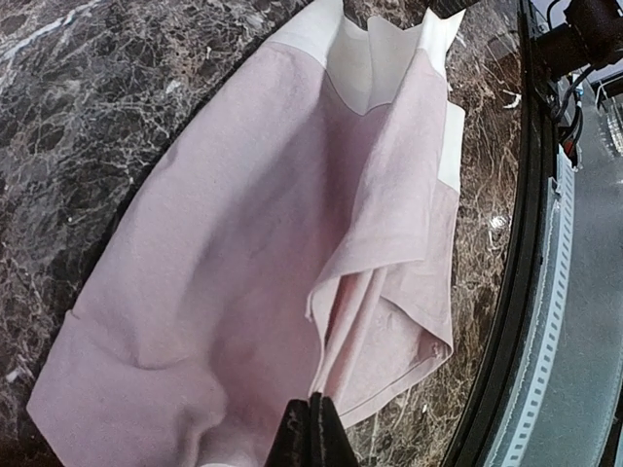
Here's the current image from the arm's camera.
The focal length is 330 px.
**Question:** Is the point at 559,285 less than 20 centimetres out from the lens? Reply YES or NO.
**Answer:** NO

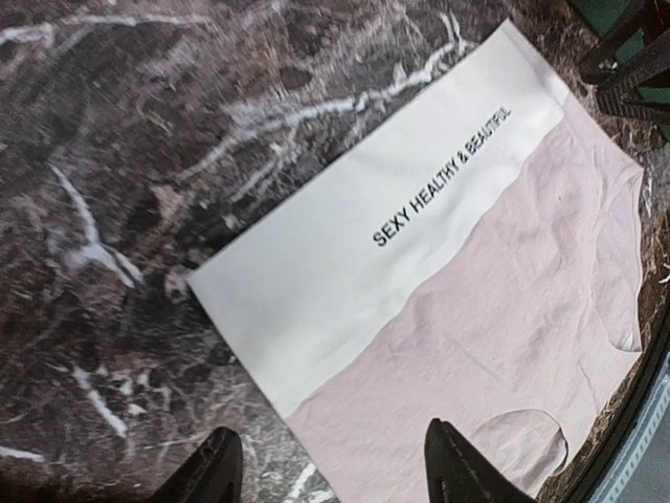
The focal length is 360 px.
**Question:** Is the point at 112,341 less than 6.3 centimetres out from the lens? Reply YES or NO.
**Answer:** NO

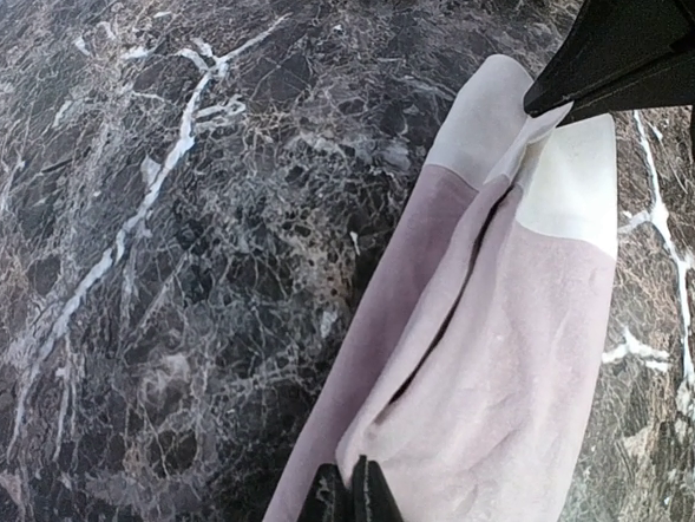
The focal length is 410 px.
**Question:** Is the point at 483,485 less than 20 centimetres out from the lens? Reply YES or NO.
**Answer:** YES

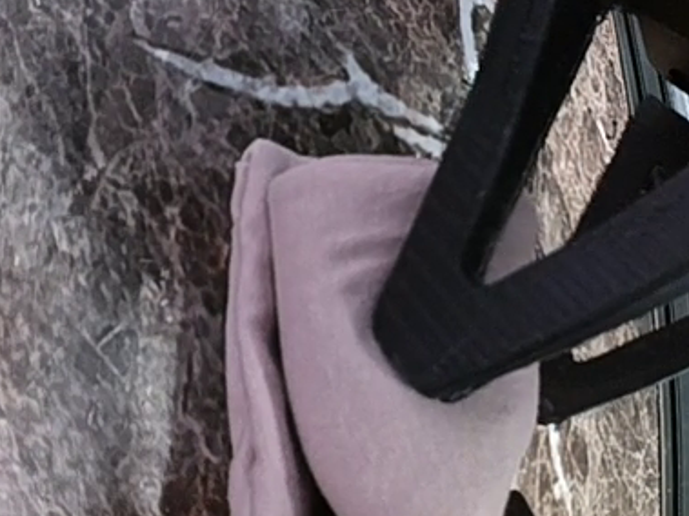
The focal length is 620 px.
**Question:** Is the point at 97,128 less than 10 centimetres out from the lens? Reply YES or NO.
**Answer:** YES

